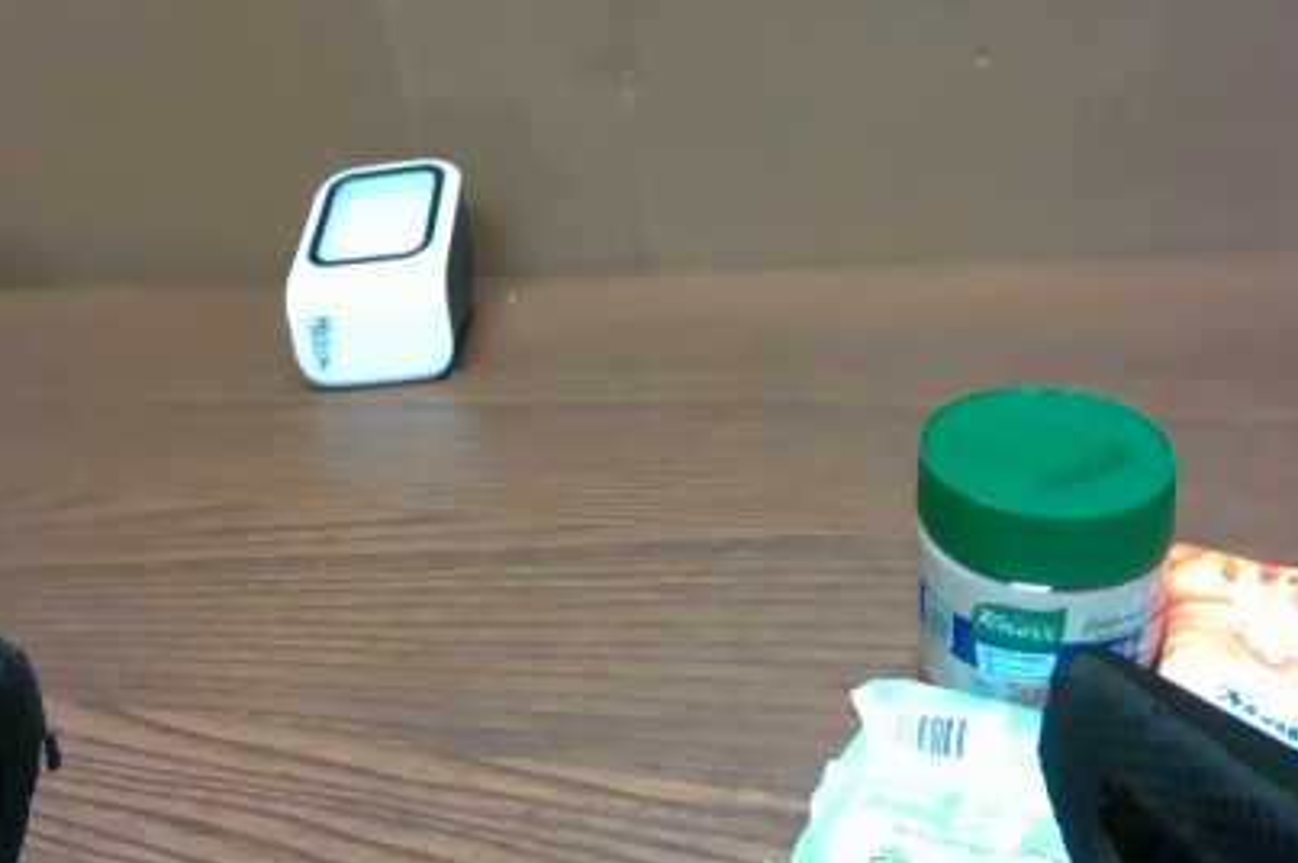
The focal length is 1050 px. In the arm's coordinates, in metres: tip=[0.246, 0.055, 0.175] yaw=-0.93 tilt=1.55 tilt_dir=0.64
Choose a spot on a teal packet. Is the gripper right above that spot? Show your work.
Teal packet: pixel (942, 784)
Going straight down, the gripper lands: below the image
Error right in the image ≈ 0.077 m
Error up in the image ≈ 0.120 m
Image right, in the arm's axes = (cos(yaw), sin(yaw)) = (cos(-0.93), sin(-0.93)) = (0.598, -0.802)
Image up, in the arm's axes = (-sin(yaw), cos(yaw)) = (0.802, 0.598)
Move = error right × image right + error up × image up = 0.077 × (0.598, -0.802) + 0.120 × (0.802, 0.598) = (0.142, 0.010) m
New position = tip + move = (0.246, 0.055) + (0.142, 0.010) = (0.388, 0.065) m
Length of the move = √(0.142² + 0.010²) = 0.142 m
Lined up (within 0.02 m)? 0.142 ≥ 0.02, so no
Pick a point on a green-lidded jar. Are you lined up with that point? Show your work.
Green-lidded jar: pixel (1045, 539)
Going straight down, the gripper lands: below the image
Error right in the image ≈ 0.109 m
Error up in the image ≈ 0.143 m
Image right, in the arm's axes = (cos(yaw), sin(yaw)) = (cos(-0.93), sin(-0.93)) = (0.598, -0.802)
Image up, in the arm's axes = (-sin(yaw), cos(yaw)) = (0.802, 0.598)
Move = error right × image right + error up × image up = 0.109 × (0.598, -0.802) + 0.143 × (0.802, 0.598) = (0.180, -0.002) m
New position = tip + move = (0.246, 0.055) + (0.180, -0.002) = (0.426, 0.053) m
Length of the move = √(0.180² + (-0.002)²) = 0.180 m
Lined up (within 0.02 m)? 0.180 ≥ 0.02, so no
